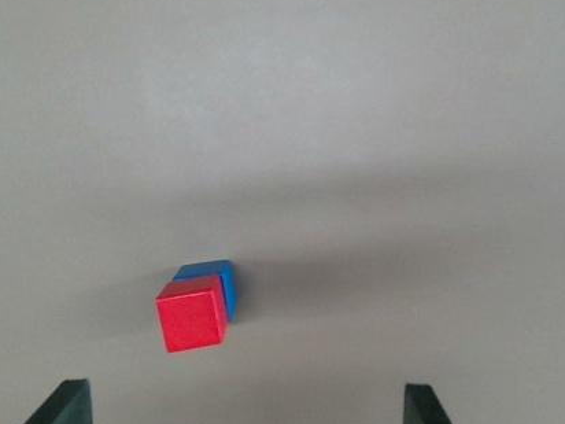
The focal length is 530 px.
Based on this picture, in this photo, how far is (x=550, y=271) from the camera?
53.7 centimetres

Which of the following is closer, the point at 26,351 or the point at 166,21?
the point at 166,21

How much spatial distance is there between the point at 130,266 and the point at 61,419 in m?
0.418

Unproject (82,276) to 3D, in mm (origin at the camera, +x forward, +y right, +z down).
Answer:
(538, -202, 65)

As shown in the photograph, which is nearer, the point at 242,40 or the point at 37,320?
the point at 242,40

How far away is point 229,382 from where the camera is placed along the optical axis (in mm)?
556

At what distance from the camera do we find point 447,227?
529mm

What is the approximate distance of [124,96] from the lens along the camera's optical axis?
50.9 cm

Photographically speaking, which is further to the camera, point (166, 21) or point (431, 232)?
point (431, 232)

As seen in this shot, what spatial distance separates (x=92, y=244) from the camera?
1.749ft

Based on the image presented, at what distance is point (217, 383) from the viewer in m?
0.556

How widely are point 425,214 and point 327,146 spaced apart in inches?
4.73

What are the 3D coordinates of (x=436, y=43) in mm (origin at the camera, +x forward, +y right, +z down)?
(501, 147, -161)

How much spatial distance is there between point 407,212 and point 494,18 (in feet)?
0.662

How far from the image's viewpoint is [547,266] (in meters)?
0.536

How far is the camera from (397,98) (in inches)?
20.05

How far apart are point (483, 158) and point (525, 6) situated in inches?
5.86

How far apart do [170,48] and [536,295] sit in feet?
1.446

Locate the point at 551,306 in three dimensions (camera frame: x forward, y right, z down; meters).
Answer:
(0.542, 0.277, 0.097)

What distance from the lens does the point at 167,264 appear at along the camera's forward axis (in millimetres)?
536

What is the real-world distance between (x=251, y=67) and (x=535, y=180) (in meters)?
0.301
